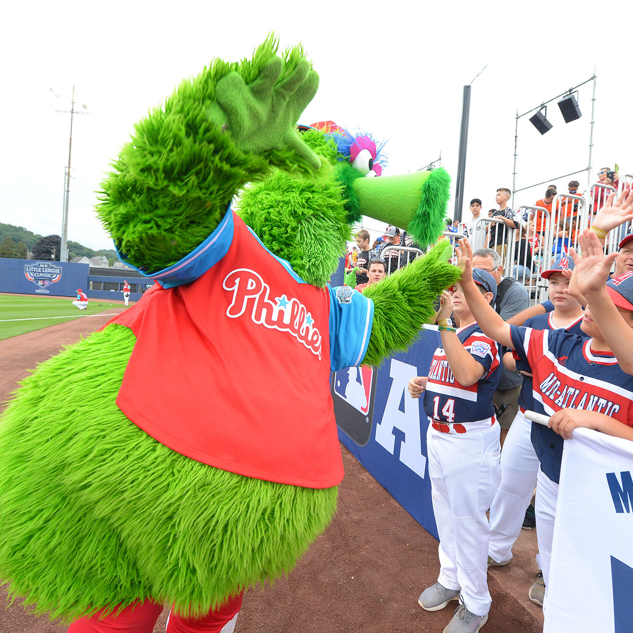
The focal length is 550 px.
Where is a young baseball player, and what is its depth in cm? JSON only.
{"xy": [586, 377], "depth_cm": 192.4}
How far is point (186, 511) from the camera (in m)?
1.157
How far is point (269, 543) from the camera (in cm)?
122.0
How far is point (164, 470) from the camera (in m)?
1.180
